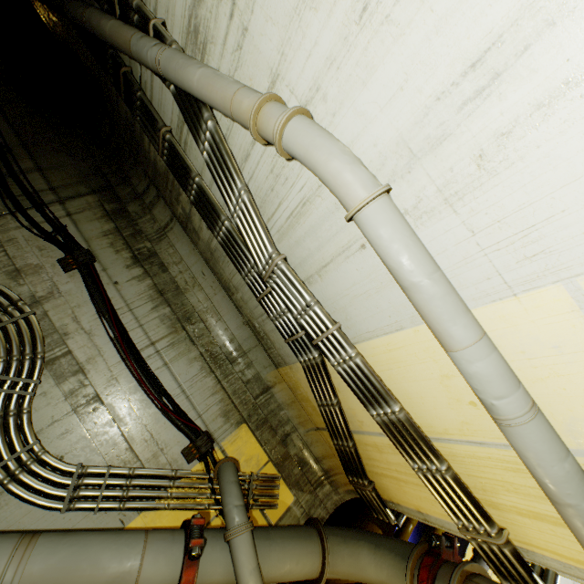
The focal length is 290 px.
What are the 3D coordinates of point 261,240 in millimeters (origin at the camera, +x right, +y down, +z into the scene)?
(-295, -498, 2818)

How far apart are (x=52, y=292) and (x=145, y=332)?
1.23 m

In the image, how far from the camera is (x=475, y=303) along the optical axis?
1772 mm

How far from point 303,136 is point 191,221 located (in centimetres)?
274

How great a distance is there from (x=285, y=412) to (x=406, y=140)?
3.99m

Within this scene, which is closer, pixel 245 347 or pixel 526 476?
pixel 526 476

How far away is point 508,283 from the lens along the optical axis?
159 cm

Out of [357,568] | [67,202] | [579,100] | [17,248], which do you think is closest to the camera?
[579,100]

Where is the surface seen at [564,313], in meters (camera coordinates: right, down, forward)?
(1.38, 0.11, 1.48)

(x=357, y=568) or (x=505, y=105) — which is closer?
(x=505, y=105)

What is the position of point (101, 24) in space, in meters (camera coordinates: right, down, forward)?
(-1.87, -2.64, 2.88)

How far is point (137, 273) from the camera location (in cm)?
432

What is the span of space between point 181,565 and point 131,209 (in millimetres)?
4568

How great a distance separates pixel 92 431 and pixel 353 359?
127 inches

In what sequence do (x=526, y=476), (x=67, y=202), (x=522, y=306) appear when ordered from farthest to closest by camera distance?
(x=67, y=202)
(x=526, y=476)
(x=522, y=306)

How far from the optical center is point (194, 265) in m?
4.56

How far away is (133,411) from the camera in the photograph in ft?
12.2

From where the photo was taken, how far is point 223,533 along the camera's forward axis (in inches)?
126

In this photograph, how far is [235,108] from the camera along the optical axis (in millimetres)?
2068

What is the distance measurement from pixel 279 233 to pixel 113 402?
3.01m

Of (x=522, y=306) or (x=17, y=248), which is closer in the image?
(x=522, y=306)

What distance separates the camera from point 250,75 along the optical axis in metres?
2.20

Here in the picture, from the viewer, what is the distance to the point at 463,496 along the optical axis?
244 cm
